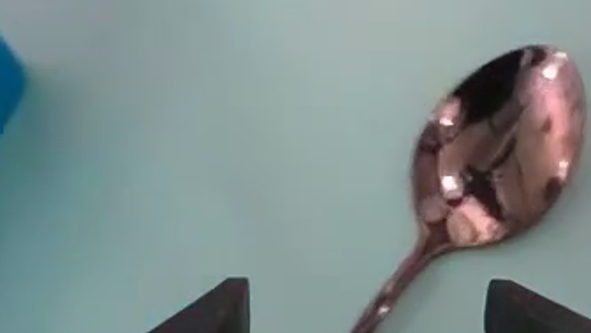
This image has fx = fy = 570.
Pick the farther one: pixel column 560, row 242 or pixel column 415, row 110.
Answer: pixel column 415, row 110
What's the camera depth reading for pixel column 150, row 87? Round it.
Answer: around 20 centimeters
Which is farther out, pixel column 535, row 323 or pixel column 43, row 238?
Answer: pixel column 43, row 238
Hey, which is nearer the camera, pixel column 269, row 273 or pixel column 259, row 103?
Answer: pixel column 269, row 273
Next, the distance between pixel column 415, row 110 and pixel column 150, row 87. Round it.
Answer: around 9 centimeters
